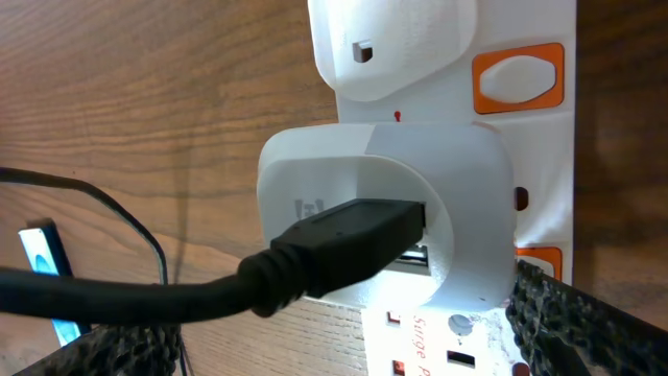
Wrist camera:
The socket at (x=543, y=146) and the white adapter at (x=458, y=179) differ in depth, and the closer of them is the white adapter.
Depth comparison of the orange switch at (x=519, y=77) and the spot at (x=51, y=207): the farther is the spot at (x=51, y=207).
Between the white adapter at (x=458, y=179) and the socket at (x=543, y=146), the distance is 3.7 cm.
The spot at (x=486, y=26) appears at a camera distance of 8.3 cm.
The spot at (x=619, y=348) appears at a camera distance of 6.0 cm.
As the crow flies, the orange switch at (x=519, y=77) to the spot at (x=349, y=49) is 4.6 cm.
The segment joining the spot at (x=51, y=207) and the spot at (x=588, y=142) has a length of 39.6 cm.
